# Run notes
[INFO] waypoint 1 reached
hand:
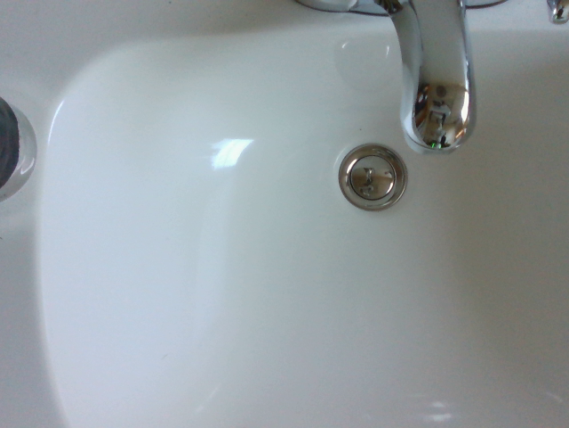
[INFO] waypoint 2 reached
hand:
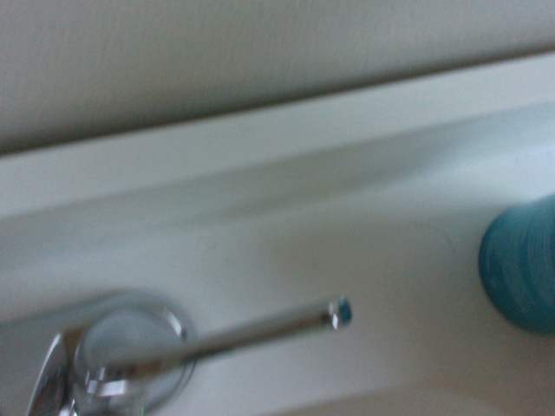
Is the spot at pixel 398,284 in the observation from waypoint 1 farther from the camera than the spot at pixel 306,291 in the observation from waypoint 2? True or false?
true
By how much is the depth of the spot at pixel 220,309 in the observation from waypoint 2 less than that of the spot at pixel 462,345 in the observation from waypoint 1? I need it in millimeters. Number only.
114
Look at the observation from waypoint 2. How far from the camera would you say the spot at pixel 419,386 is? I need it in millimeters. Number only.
248
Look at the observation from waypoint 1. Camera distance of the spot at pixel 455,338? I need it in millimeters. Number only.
357
